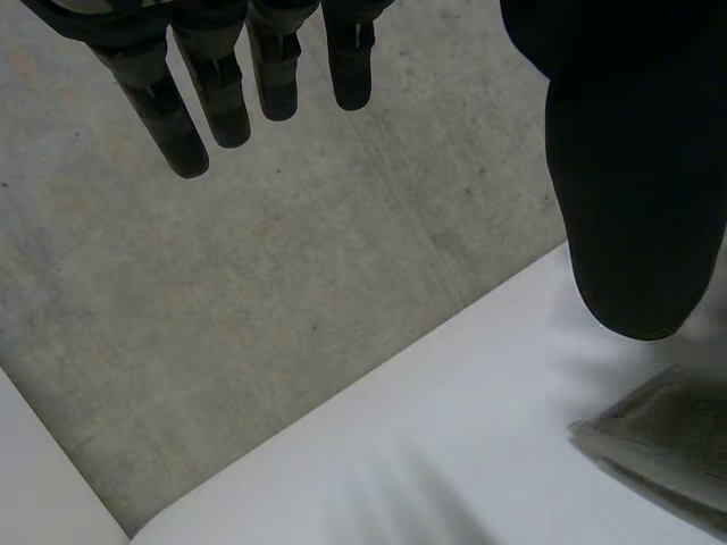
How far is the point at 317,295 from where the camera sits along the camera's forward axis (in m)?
0.646

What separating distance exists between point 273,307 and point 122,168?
0.890 ft

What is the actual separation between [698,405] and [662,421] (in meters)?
0.022

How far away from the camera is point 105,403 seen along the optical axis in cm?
59.2

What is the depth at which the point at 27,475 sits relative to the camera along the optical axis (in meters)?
0.506

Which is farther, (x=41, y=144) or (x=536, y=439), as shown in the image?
(x=41, y=144)

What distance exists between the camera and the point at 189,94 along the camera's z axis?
23.54 inches

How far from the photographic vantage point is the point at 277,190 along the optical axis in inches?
24.76

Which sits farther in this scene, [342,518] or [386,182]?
[386,182]

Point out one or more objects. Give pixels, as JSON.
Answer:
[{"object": "cloth", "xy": [669, 444]}]

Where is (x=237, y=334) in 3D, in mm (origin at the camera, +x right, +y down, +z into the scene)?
(-177, 81, 625)

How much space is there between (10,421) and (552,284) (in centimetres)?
68.7

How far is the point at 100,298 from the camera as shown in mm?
587

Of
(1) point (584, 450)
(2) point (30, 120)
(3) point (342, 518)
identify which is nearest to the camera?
(1) point (584, 450)

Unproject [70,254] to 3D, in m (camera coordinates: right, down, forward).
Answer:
(-0.384, -0.028, 0.578)

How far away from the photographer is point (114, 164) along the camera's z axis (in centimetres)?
58.4

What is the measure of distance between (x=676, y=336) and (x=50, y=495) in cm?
66.3

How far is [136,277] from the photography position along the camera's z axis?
1.953 ft
